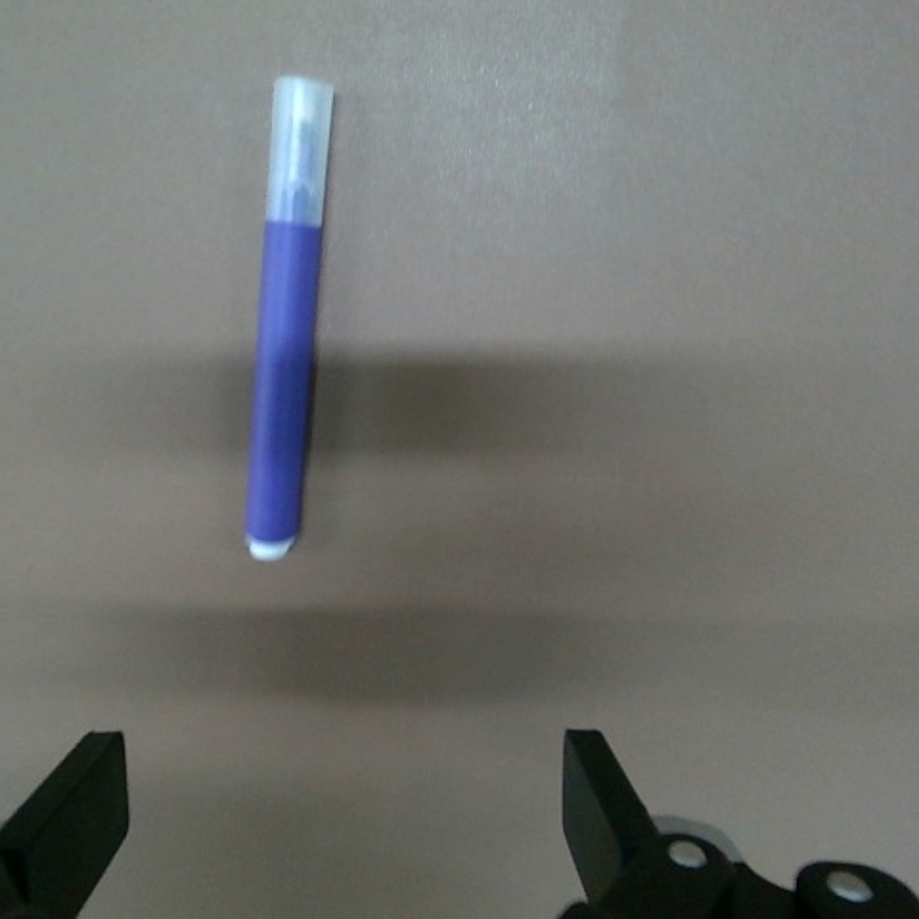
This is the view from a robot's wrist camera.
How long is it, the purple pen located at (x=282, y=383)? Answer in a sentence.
Along its longest axis, the purple pen located at (x=282, y=383) measures 13.2 cm.
